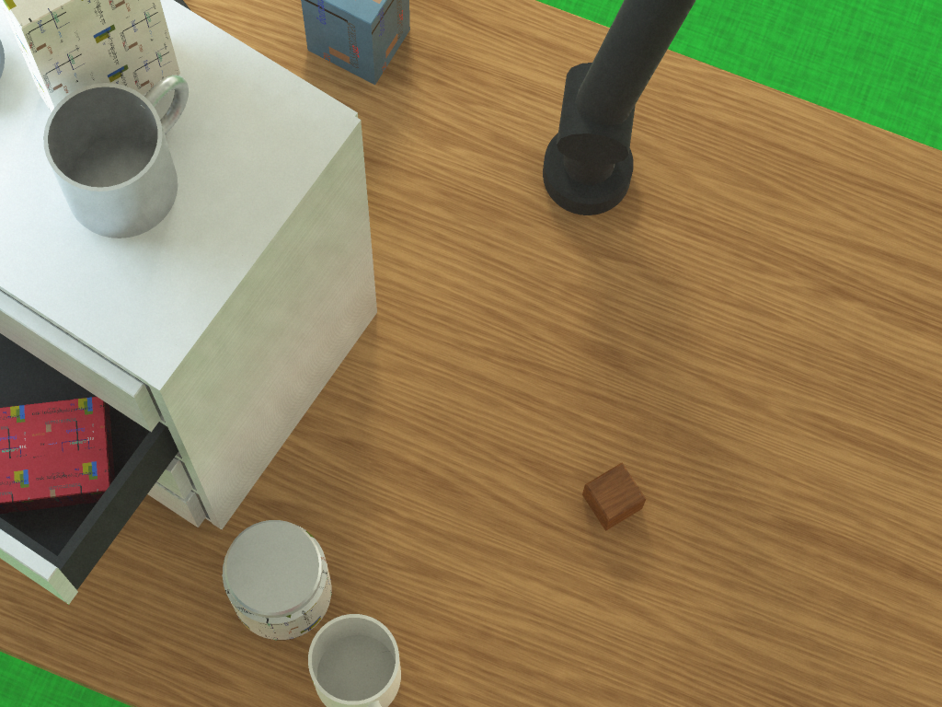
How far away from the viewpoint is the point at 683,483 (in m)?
1.78

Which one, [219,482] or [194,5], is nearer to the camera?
[219,482]

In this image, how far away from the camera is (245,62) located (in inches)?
57.05

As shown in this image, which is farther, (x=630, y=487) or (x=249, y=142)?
(x=630, y=487)

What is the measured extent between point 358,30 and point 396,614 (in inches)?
20.82

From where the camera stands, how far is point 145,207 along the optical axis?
1.37m

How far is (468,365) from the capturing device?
181.5 centimetres

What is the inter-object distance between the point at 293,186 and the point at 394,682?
461mm

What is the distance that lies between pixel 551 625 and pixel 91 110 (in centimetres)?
64.0

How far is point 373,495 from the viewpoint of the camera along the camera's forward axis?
177.4cm

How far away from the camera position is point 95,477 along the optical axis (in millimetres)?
1522

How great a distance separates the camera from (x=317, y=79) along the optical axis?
190.3 centimetres

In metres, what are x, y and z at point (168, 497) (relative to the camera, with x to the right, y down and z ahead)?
(-0.258, 0.123, 1.698)

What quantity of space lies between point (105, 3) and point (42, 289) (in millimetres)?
214

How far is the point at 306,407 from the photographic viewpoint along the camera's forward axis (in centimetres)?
179.0

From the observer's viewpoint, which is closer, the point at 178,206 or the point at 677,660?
the point at 178,206

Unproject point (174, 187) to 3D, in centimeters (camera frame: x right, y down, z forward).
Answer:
(-20.9, -11.7, 140.2)

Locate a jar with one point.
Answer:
(277,580)
